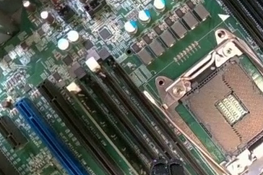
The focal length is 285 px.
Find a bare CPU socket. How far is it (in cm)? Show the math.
Position in the image: (227, 103)
Edges: (207, 78), (257, 140)
Size in the image = √((257 − 207)² + (140 − 78)²) = 80 px
True size ≈ 5.8 cm
Distance = focal length × true size / size in the image = 285 × 5.8 / 80 = 20.7 cm
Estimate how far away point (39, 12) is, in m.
0.209
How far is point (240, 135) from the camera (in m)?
0.207
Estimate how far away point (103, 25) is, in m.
0.209
